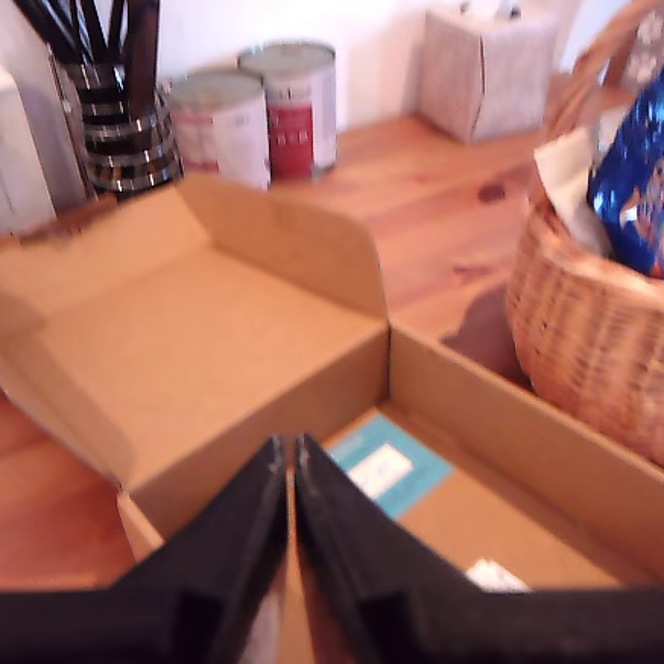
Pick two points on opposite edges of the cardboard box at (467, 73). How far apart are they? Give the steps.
Real size ≈ 14.1 cm
Opposite edges: (422, 70), (549, 79)
Size in the image = √((549 - 422)² + (79 - 70)²) = 127 px
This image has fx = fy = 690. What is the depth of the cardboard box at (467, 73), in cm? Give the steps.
Depth = focal length × real size / size in the image = 690 × 14.1 / 127 = 76.6 cm
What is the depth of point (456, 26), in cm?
73.7
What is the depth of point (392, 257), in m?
0.576
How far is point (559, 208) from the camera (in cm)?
39.0
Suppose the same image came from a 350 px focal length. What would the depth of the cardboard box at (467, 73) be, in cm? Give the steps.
Depth = focal length × real size / size in the image = 350 × 14.1 / 127 = 38.9 cm
